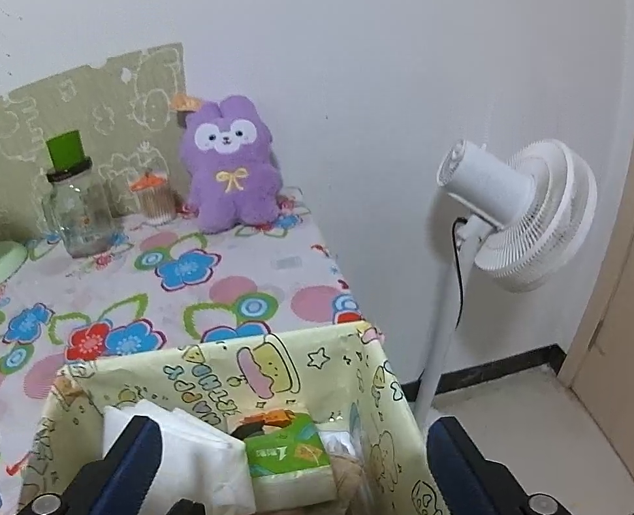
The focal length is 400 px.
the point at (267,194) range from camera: 22.6 in
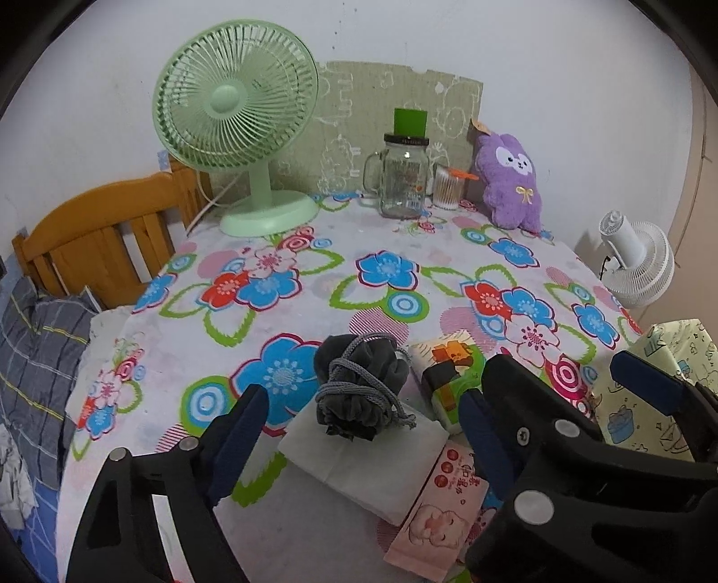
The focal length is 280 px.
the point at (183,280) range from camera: 11.9 in
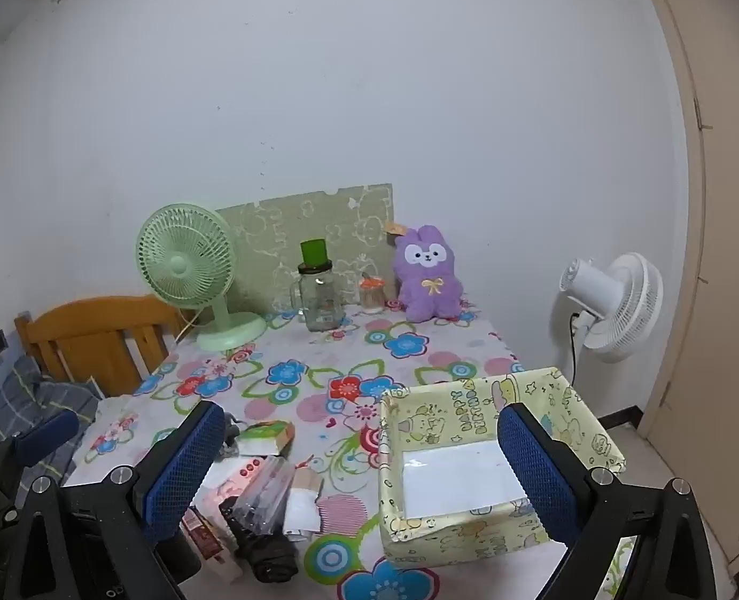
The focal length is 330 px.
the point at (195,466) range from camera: 3.2 in
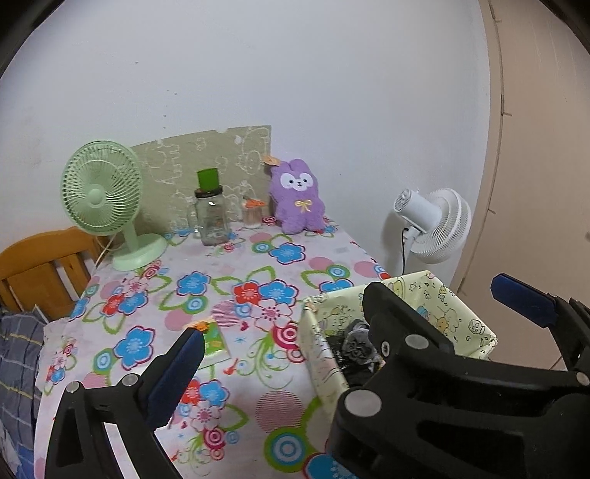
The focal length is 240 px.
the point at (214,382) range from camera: 10.1 in
